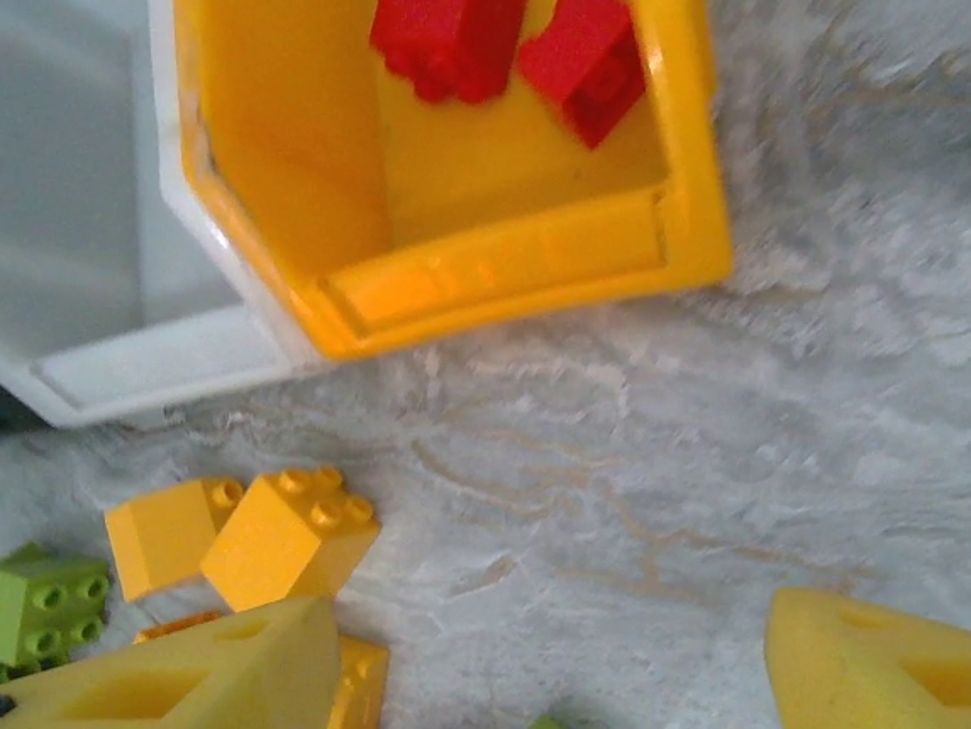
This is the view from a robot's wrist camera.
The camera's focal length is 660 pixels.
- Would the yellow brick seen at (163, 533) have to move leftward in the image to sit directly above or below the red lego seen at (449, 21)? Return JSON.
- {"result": "no"}
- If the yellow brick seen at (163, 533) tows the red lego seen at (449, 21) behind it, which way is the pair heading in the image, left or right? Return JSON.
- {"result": "left"}
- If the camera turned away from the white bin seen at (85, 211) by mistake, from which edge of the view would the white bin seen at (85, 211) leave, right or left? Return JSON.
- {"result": "left"}
